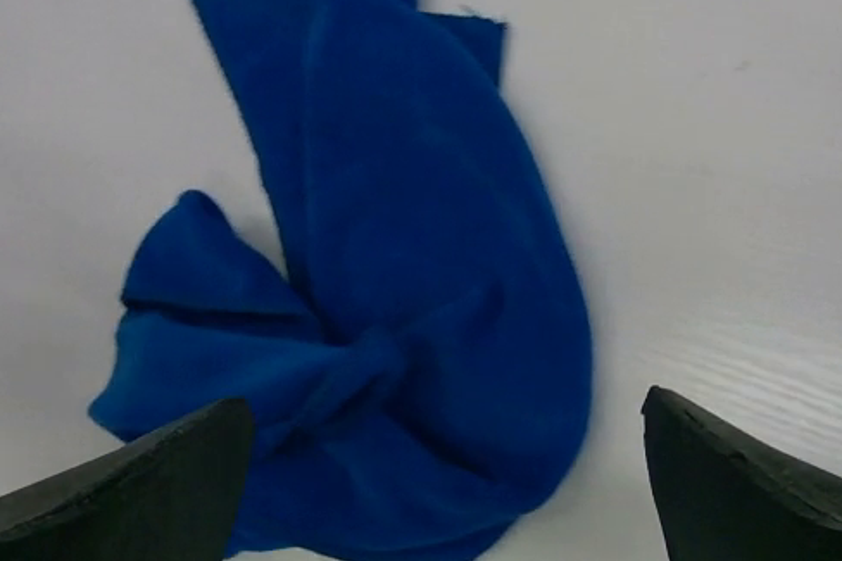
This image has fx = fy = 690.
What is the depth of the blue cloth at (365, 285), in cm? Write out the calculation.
Real size: about 24.4 cm
Endpoints: (312, 548), (421, 12)
Apparent size = sqrt((421 - 312)^2 + (548 - 12)^2) = 547 px
Depth = focal length * real size / apparent size = 690 * 24.4 / 547 = 30.8 cm
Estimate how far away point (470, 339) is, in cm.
29.9
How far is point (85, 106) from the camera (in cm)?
36.2
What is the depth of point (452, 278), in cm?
30.5
